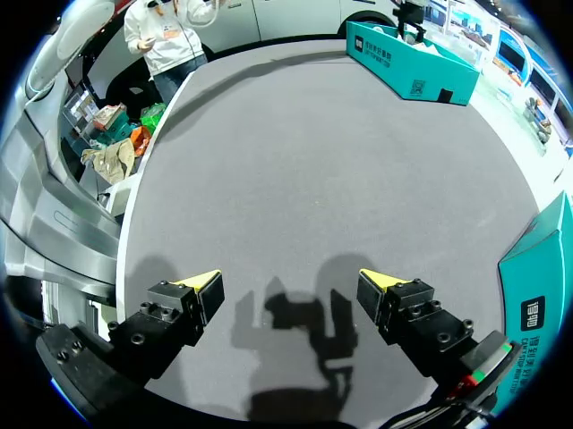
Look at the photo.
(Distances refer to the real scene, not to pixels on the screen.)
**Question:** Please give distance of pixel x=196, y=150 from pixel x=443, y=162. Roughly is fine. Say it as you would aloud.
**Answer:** four hundred fifty-nine millimetres

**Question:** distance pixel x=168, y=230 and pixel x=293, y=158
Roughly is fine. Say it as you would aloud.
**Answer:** two hundred twenty-four millimetres

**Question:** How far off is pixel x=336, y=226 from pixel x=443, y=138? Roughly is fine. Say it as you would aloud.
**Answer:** three hundred four millimetres

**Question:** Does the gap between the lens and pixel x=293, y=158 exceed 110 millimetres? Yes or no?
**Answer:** yes

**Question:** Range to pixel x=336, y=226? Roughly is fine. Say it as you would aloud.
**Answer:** two hundred twenty-three millimetres

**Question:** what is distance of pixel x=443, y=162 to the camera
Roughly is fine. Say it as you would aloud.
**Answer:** two hundred forty-seven millimetres

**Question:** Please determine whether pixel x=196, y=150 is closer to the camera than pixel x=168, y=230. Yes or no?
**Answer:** no

